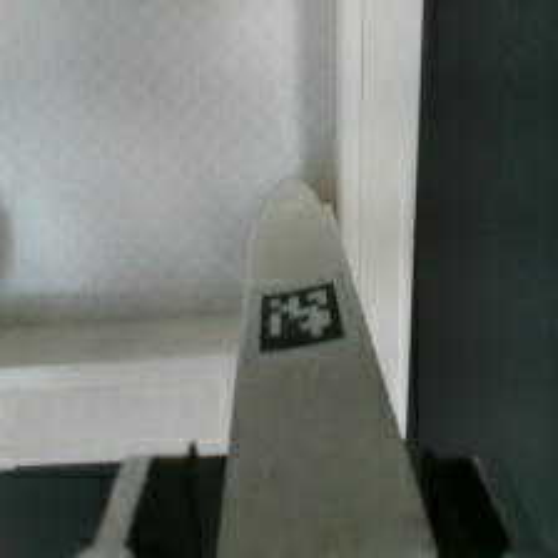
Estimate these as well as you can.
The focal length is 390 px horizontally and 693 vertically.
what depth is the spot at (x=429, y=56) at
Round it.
~17 cm
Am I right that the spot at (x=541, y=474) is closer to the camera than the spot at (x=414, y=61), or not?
No
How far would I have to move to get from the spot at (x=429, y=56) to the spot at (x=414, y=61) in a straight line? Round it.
~3 cm
